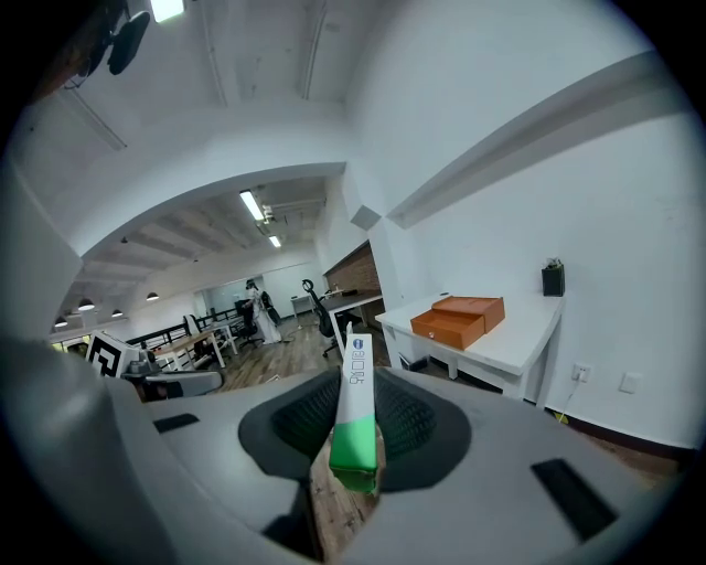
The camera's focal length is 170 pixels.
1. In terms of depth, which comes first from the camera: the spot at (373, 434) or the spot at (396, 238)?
the spot at (373, 434)
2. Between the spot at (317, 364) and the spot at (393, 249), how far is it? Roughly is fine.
160 cm
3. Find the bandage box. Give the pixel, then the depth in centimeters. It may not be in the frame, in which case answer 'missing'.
(355, 414), 8 cm
